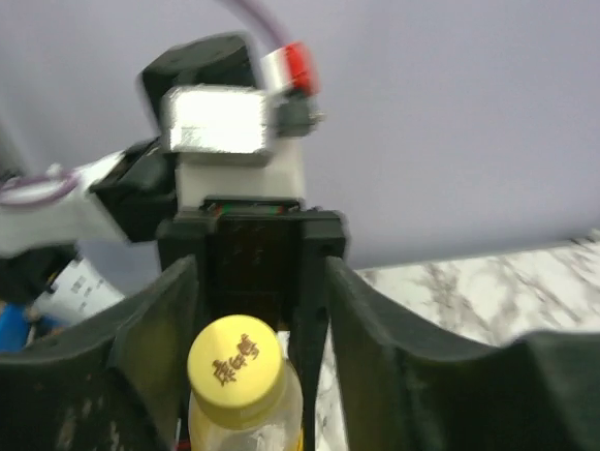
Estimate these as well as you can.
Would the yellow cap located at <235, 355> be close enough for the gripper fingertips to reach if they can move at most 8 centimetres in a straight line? yes
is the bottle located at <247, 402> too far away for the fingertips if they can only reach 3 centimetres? yes
